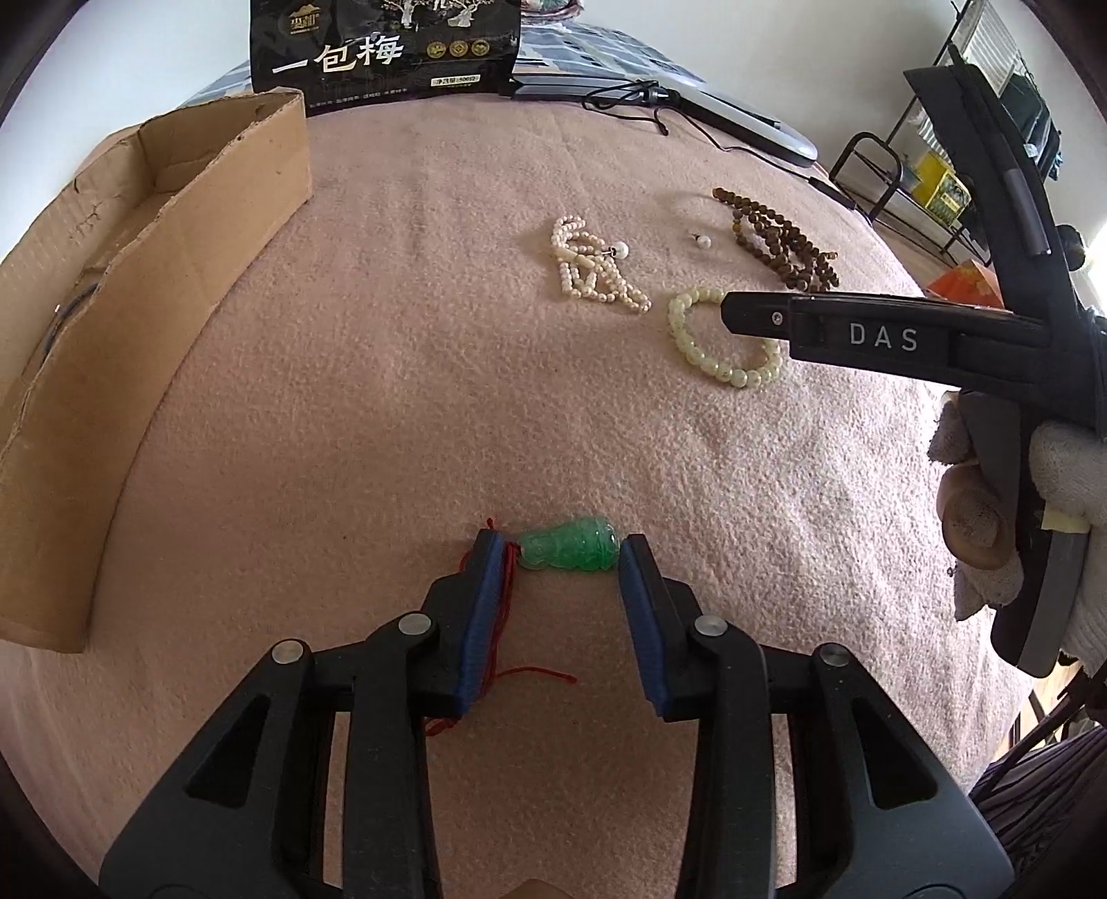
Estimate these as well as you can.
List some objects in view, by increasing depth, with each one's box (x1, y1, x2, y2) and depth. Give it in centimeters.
white pearl necklace: [668, 288, 782, 389], 16.9 cm
white pearl necklace: [551, 216, 651, 314], 18.4 cm
brown bead bracelet: [713, 187, 840, 292], 21.9 cm

